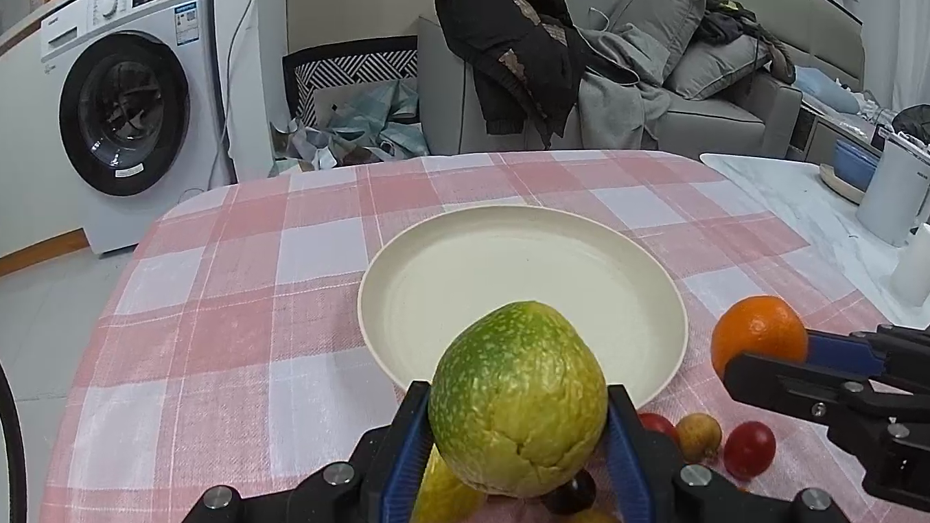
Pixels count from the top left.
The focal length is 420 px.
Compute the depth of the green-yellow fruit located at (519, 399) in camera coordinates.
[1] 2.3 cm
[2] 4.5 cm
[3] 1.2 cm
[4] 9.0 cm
[4]

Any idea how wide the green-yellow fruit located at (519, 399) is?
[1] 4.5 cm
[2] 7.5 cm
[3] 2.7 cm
[1]

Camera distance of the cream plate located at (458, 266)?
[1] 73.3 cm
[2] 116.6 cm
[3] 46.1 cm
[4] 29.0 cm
[4]

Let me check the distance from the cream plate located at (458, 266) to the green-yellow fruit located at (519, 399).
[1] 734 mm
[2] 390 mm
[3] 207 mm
[3]

